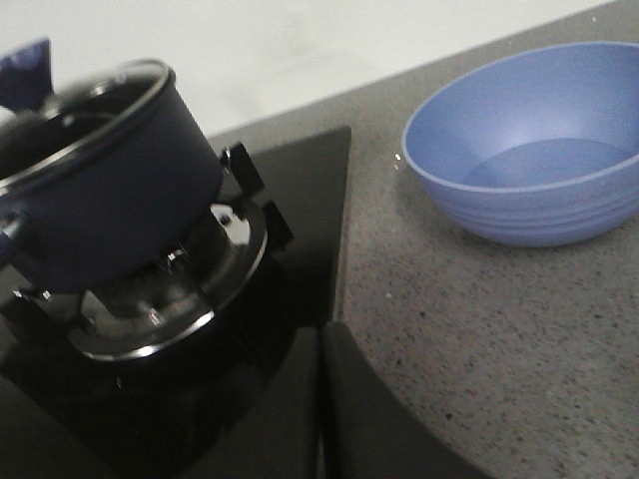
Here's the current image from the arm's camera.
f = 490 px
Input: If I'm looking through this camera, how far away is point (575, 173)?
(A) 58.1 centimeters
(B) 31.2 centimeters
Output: B
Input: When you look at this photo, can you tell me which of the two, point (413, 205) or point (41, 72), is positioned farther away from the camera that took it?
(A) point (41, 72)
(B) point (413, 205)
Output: B
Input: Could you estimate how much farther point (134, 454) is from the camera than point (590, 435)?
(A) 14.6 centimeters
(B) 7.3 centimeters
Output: B
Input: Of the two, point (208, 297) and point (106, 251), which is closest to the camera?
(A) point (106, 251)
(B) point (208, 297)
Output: A
